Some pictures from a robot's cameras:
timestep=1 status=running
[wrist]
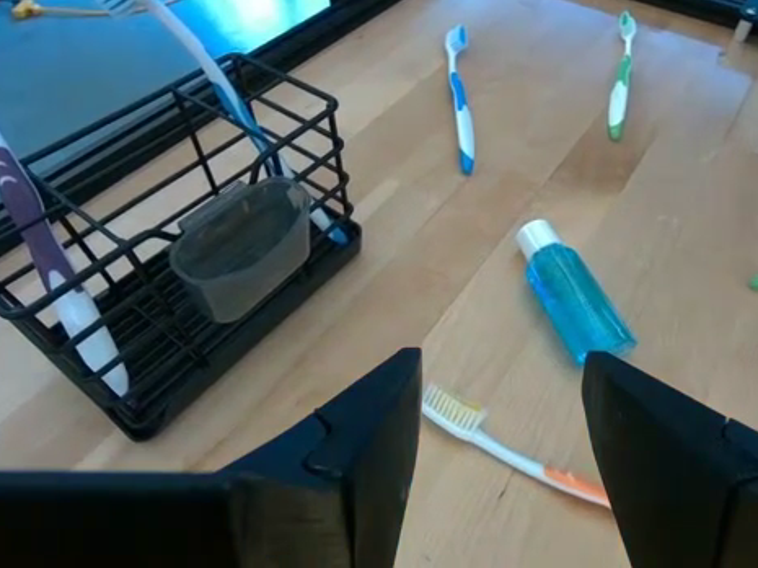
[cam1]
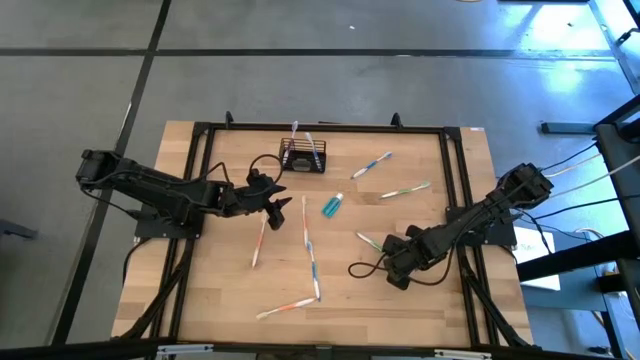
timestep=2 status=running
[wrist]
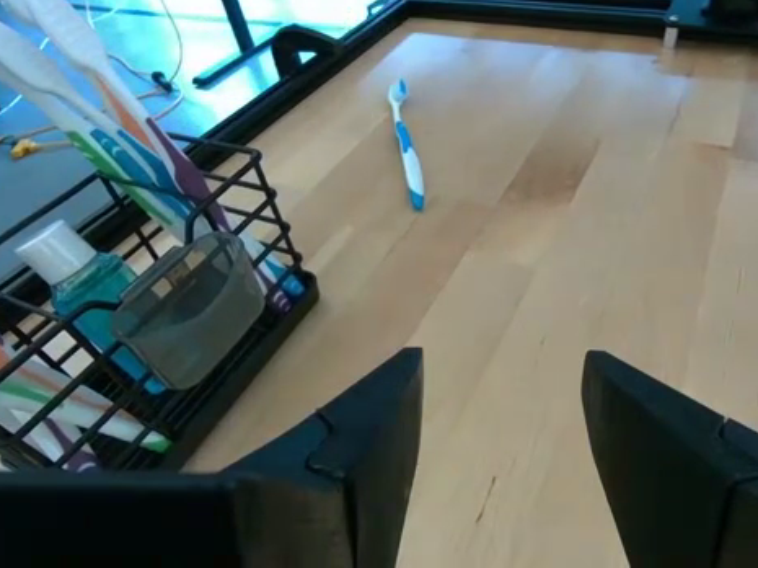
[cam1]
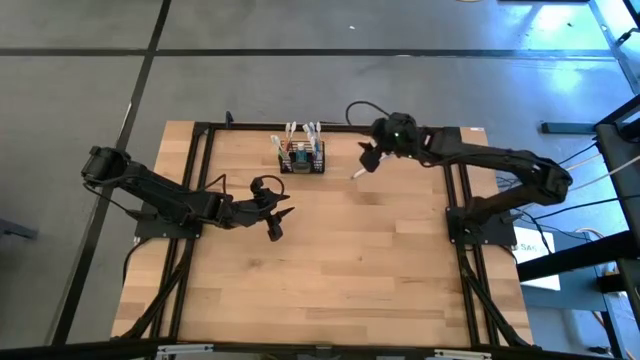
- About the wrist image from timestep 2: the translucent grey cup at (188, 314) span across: 6.2 centimeters
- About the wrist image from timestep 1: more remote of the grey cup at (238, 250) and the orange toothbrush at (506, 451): the orange toothbrush
